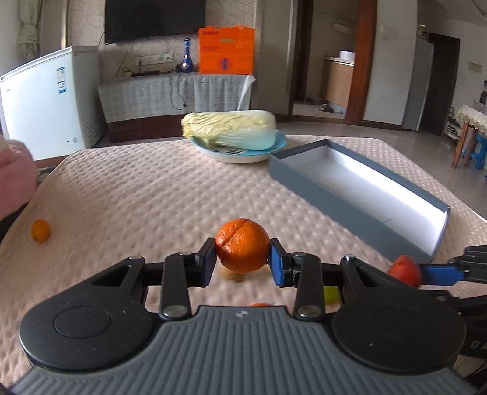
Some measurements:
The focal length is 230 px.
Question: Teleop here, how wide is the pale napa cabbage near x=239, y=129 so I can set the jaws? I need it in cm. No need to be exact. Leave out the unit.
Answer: 7

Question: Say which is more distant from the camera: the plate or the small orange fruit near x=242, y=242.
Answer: plate

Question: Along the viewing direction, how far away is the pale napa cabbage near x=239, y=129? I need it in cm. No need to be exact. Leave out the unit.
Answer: 43

